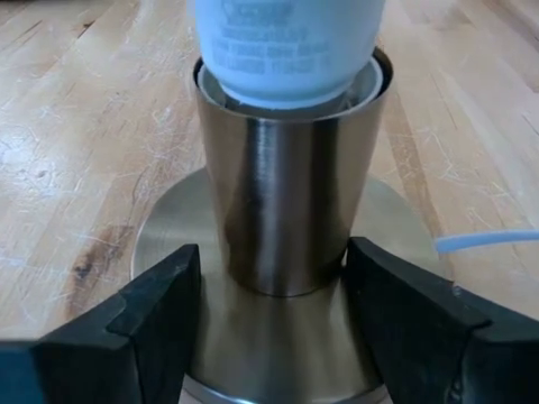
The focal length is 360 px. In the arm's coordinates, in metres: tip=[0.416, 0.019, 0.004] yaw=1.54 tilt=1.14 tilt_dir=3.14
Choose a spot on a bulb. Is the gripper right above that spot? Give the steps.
Bulb: pixel (286, 48)
Spot straight below the gripper: (273, 264)
Error right in the image ~ 0.001 m
Error up in the image ~ -0.006 m, ignoring height (the point only appears above the landing spot because of the viewpoint)
Image right, in the arm's axes = (cos(yaw), sin(yaw)) = (cos(1.54), sin(1.54)) = (0.031, 1.000)
Image up, in the arm's axes = (-sin(yaw), cos(yaw)) = (-1.000, 0.031)
Move = error right * image right + error up * image up = 0.001 * (0.031, 1.000) + (-0.006) * (-1.000, 0.031) = (0.006, 0.001) m
New position = tip + move = (0.416, 0.019) + (0.006, 0.001) = (0.422, 0.020) m
Distance to move = sqrt(0.006**2 + 0.001**2) = 0.006 m
Lined up (within 0.02 m)? 0.006 < 0.02, so yes
